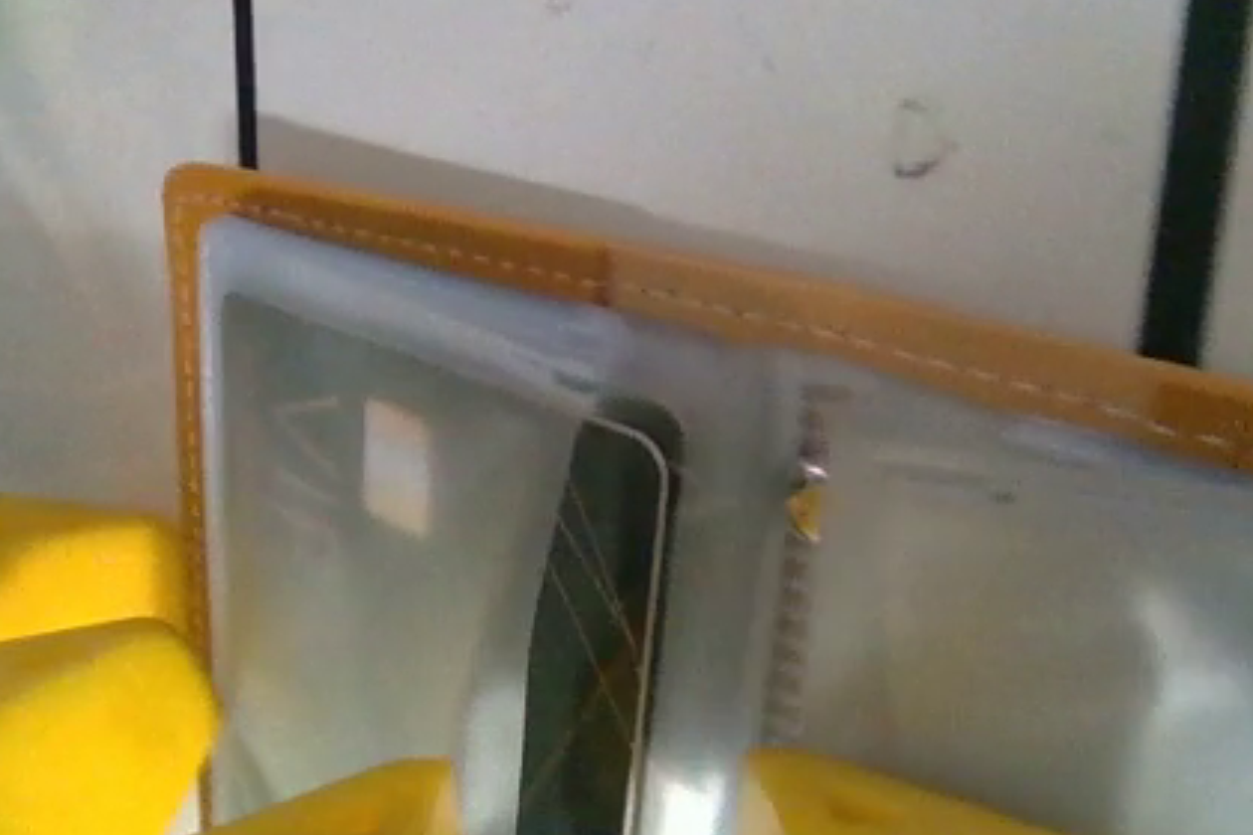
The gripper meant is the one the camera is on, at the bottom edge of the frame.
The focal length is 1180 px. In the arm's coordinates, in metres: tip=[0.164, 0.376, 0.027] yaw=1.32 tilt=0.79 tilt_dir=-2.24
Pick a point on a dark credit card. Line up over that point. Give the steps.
Dark credit card: at (616, 642)
Spot straight below the gripper: (675, 772)
Error right in the image ≈ -0.006 m
Error up in the image ≈ 0.010 m
Image right, in the arm's axes = (cos(yaw), sin(yaw)) = (cos(1.32), sin(1.32)) = (0.248, 0.969)
Image up, in the arm's axes = (-sin(yaw), cos(yaw)) = (-0.969, 0.248)
Move = error right × image right + error up × image up = -0.006 × (0.248, 0.969) + 0.010 × (-0.969, 0.248) = (-0.011, -0.003) m
Target = tip + move = (0.164, 0.376) + (-0.011, -0.003) = (0.153, 0.373) m
Distance to move = √((-0.011)² + (-0.003)²) = 0.011 m
Already lined up (within 0.02 m)? 0.011 < 0.02, so yes
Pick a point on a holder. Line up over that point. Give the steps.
Holder: at (929, 359)
Spot straight below the gripper: (675, 772)
Error right in the image ≈ 0.021 m
Error up in the image ≈ 0.036 m
Image right, in the arm's axes = (cos(yaw), sin(yaw)) = (cos(1.32), sin(1.32)) = (0.248, 0.969)
Image up, in the arm's axes = (-sin(yaw), cos(yaw)) = (-0.969, 0.248)
Move = error right × image right + error up × image up = 0.021 × (0.248, 0.969) + 0.036 × (-0.969, 0.248) = (-0.030, 0.029) m
Target = tip + move = (0.164, 0.376) + (-0.030, 0.029) = (0.134, 0.405) m
Distance to move = √((-0.030)² + 0.029²) = 0.042 m
Already lined up (within 0.02 m)? 0.042 ≥ 0.02, so no
